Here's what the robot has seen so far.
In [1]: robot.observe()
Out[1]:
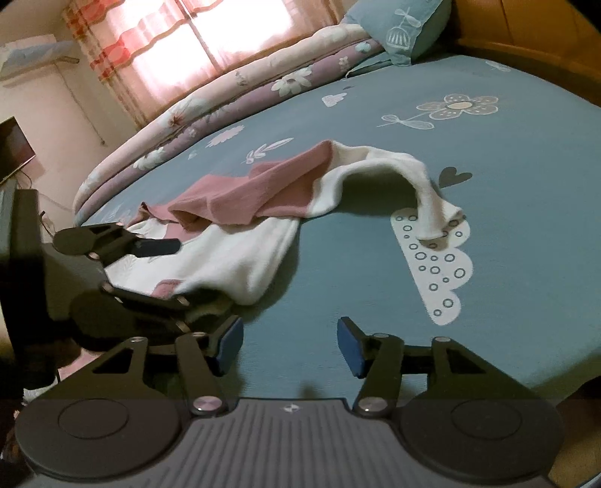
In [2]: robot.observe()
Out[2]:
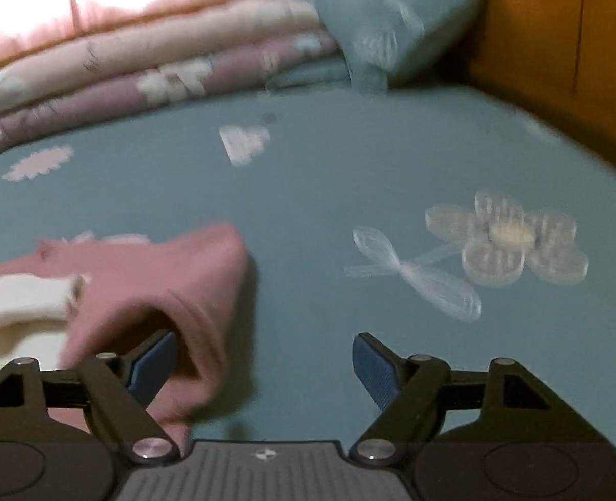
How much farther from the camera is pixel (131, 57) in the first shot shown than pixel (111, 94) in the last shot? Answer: 1103 mm.
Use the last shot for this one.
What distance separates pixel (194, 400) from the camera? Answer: About 175 mm.
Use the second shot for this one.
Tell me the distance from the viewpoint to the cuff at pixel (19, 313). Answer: About 201 mm.
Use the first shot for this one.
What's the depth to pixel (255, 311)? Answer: About 253 mm.
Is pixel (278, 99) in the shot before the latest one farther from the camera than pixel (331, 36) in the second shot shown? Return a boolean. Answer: True
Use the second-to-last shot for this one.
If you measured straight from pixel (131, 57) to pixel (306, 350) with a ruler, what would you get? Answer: About 2920 mm.
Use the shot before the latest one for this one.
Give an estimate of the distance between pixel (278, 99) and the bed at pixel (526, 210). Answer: About 950 mm.
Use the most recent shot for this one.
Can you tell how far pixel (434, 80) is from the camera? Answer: About 752 mm.
